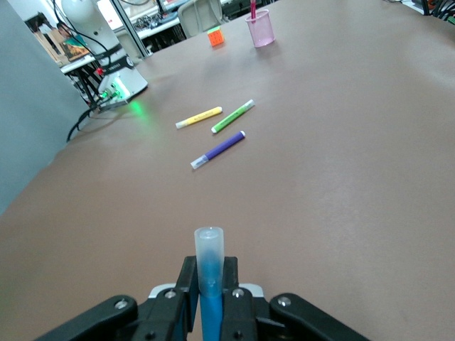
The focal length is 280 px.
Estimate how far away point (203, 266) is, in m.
0.142
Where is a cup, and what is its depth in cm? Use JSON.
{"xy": [259, 26], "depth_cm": 97.7}
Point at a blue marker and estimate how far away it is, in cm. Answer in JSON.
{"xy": [239, 136], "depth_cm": 58.6}
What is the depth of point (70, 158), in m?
0.884
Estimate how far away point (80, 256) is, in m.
0.497
